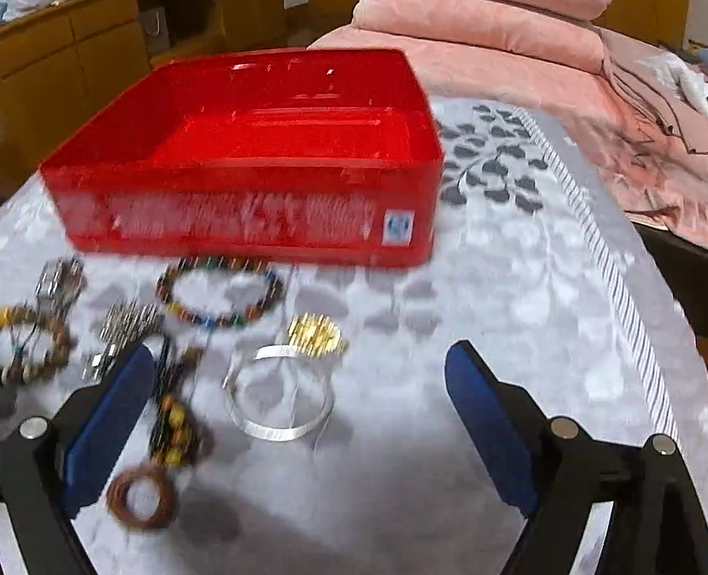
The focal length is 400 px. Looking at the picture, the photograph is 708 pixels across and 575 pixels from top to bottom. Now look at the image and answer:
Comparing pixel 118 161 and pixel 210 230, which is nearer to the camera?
pixel 210 230

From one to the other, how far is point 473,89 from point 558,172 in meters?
0.44

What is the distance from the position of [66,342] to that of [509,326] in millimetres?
237

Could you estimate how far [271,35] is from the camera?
7.568 ft

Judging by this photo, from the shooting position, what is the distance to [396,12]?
0.76 m

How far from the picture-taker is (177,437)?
13.6cm

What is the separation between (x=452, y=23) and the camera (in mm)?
740

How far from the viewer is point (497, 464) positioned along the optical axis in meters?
0.08

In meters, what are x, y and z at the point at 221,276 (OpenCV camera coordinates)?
(-0.076, -0.005, 0.221)

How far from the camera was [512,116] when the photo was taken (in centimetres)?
38.0

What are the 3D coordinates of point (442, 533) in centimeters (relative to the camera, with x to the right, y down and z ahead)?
(3.7, 9.5, 13.1)

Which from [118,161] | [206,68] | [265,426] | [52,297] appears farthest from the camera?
[206,68]

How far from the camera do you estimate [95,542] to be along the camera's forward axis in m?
0.11

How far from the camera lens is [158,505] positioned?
13.0cm

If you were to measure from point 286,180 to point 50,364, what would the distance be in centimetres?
15.9

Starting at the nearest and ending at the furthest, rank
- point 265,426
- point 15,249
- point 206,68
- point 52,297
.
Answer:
point 265,426 < point 52,297 < point 15,249 < point 206,68

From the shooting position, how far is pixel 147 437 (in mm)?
151

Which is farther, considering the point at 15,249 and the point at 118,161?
the point at 118,161

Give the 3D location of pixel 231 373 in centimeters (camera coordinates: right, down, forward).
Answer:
(-5.6, 4.1, 17.9)

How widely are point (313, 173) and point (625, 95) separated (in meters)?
0.82

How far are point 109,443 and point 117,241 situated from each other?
0.604ft

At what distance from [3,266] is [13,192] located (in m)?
1.53

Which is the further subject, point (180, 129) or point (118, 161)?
point (180, 129)
